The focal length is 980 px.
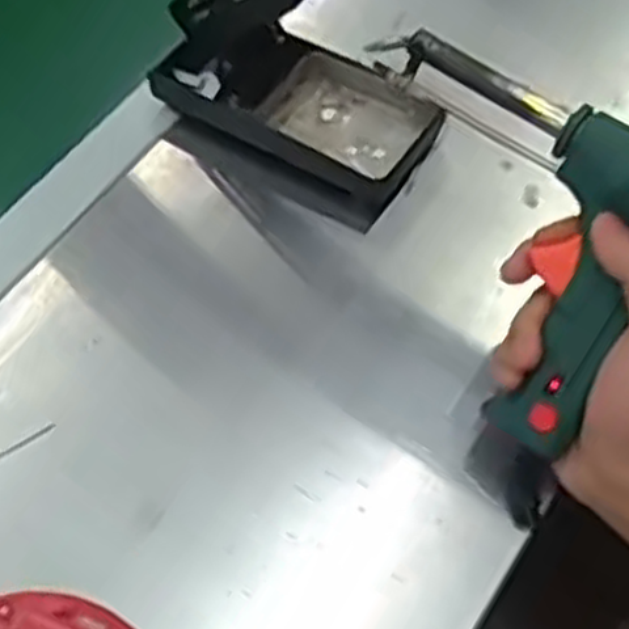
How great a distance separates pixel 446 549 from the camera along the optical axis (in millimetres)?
455

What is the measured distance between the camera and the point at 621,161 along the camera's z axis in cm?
44.8

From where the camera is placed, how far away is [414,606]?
17.38 inches

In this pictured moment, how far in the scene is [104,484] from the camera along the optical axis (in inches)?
18.36

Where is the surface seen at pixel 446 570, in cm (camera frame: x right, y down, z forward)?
(5.9, 11.6, 45.0)

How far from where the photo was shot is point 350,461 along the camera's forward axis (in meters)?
0.473

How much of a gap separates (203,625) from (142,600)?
3.0 centimetres

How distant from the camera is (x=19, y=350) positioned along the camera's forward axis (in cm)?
50.5

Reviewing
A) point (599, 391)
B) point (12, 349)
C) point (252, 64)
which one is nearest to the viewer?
point (599, 391)

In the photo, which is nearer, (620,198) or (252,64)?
(620,198)

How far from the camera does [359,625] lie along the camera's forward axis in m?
0.437

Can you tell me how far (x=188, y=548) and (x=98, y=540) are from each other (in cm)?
4.2

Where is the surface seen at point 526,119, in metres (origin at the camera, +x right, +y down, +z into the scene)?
(0.097, -0.090, 0.464)

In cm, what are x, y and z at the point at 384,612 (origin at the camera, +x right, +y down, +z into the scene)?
(3.1, 13.3, 44.0)

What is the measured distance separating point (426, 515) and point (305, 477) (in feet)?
0.193

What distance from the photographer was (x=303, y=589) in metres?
0.443

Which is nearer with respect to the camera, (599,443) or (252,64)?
(599,443)

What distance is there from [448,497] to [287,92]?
0.273 metres

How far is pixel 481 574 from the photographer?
451 mm

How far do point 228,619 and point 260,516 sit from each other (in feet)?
0.160

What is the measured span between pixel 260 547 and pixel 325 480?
0.150 ft

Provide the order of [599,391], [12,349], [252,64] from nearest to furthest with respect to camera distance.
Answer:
[599,391]
[12,349]
[252,64]

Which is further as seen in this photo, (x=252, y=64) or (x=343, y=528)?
(x=252, y=64)
